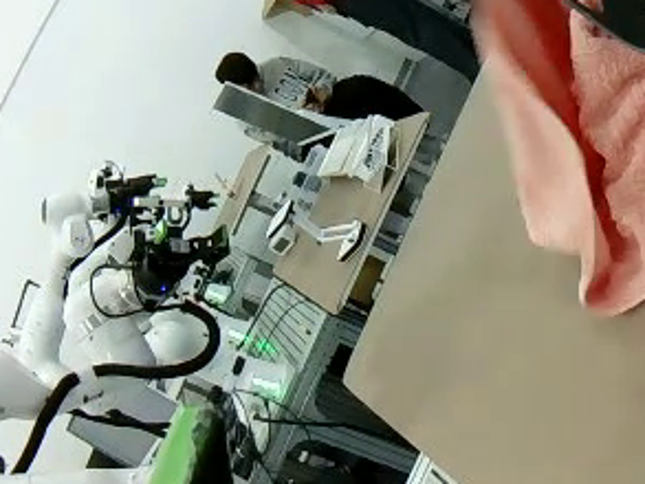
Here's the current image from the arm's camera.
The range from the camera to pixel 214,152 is 145.2 inches.
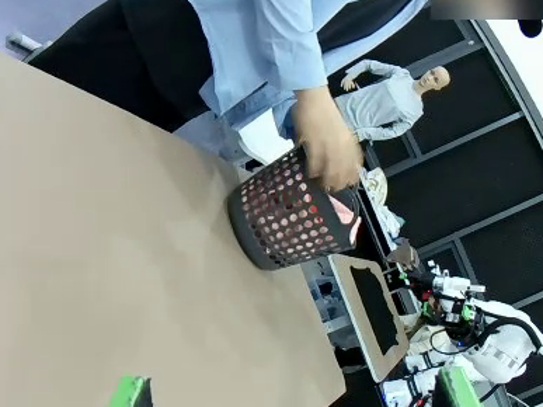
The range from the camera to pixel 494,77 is 194.6 inches.
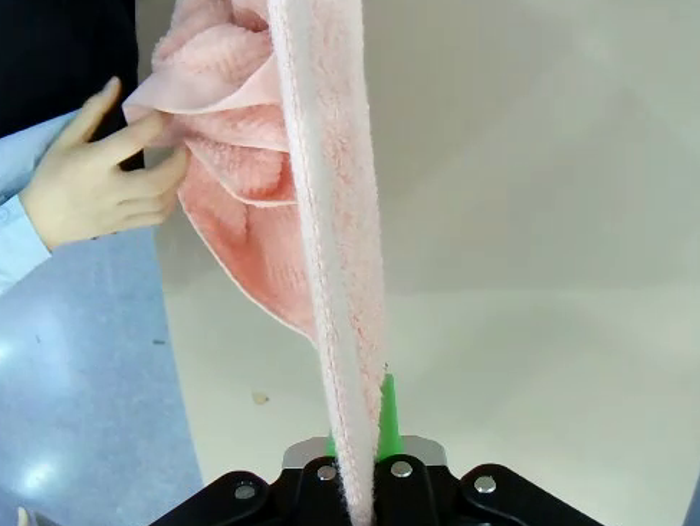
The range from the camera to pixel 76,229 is 15.3 inches.
